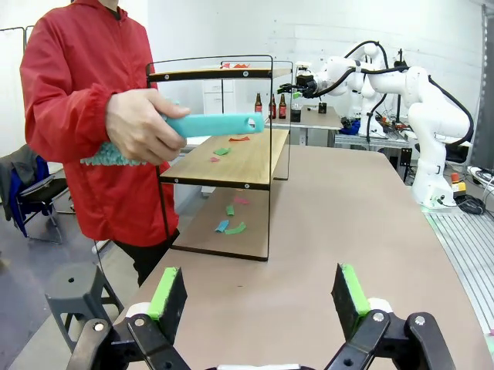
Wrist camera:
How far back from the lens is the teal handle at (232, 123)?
35.0 cm.
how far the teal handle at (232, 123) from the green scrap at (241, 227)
32.7 cm.
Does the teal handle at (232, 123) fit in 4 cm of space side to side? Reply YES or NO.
YES.
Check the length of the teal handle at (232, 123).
12.1 cm.
